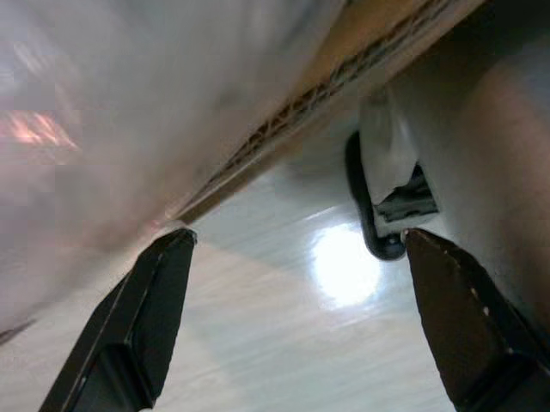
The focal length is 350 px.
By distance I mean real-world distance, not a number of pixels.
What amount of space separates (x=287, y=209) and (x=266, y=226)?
0.038 metres

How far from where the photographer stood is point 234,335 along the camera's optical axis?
540mm

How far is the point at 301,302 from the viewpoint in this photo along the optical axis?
526mm

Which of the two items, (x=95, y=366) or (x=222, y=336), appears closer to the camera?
(x=95, y=366)

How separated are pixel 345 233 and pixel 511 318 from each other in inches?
17.80

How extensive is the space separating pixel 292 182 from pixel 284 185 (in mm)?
12

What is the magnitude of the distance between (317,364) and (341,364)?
3.8 centimetres

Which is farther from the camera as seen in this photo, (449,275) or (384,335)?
(384,335)

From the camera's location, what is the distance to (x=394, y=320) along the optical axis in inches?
21.12

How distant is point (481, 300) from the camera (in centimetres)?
7.3

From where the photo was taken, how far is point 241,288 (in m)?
0.520

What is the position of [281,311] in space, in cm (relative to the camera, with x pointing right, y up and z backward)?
(0.5, -16.3, -52.9)

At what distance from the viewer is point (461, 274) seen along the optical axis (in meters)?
0.079

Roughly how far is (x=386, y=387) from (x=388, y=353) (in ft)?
0.207

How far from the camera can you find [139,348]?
69 mm

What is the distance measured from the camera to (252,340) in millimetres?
542

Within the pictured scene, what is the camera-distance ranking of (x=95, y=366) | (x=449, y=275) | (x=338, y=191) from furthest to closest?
1. (x=338, y=191)
2. (x=449, y=275)
3. (x=95, y=366)

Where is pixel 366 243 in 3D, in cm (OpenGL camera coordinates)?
(12.7, -5.6, -50.0)

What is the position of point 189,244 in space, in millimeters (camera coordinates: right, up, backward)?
(-27, -12, -104)

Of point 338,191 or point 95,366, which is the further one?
point 338,191

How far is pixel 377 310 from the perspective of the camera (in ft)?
1.746

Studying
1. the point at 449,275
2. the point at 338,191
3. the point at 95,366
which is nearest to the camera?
the point at 95,366

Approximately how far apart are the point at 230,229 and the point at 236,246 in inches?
1.06
